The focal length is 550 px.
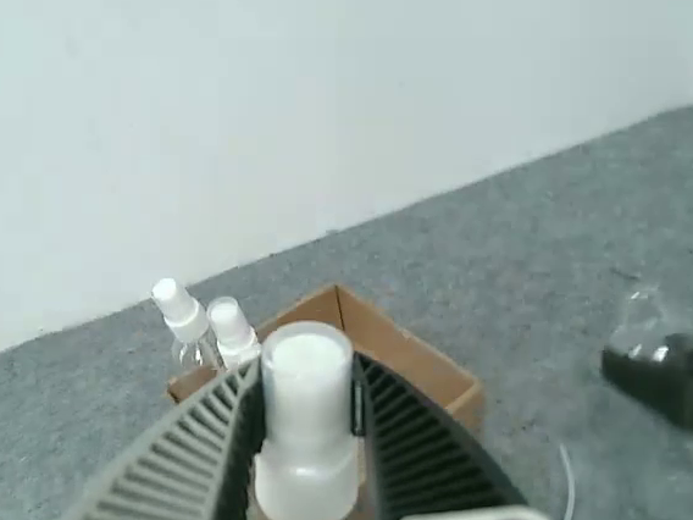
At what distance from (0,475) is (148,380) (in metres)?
0.128

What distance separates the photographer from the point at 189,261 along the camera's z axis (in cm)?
60.3

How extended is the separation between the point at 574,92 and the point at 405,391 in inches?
26.46

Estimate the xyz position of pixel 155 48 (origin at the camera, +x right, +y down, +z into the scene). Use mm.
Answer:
(-166, -183, 482)

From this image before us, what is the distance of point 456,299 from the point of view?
504mm

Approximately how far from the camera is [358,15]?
0.536 meters

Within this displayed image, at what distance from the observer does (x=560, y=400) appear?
0.406 metres

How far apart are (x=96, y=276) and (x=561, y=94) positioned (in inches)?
22.48

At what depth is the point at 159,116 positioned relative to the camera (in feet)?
1.689

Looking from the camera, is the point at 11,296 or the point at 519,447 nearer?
the point at 519,447

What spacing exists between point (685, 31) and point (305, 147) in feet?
1.670

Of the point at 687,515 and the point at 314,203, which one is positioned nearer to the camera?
the point at 687,515

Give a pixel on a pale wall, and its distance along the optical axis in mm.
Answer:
(310, 103), 566 mm

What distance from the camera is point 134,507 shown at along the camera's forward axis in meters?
0.078

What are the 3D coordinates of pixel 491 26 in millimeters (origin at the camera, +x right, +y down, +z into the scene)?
(153, -248, 598)

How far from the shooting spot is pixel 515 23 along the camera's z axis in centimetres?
60.8

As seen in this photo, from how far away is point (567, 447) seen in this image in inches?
14.72

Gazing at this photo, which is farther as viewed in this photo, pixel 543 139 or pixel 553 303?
pixel 543 139
